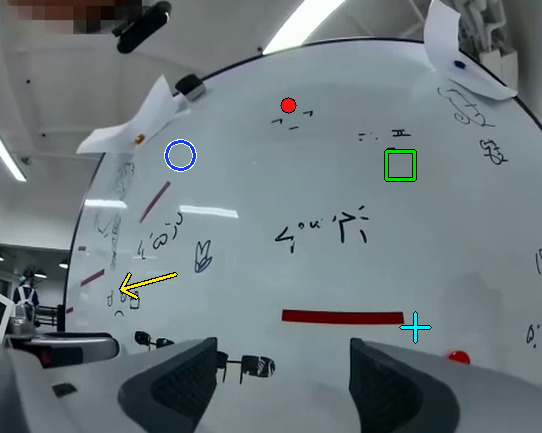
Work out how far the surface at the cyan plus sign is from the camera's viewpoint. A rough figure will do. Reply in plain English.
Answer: The surface at the cyan plus sign sits about 4 inches away.
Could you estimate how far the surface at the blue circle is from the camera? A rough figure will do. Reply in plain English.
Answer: Somewhere near 12 inches.
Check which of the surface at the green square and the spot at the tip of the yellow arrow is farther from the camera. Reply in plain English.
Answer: The spot at the tip of the yellow arrow is deeper.
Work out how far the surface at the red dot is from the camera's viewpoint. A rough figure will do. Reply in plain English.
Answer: About 10 inches from the camera.
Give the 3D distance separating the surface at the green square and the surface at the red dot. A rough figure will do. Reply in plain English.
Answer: roughly 7 inches
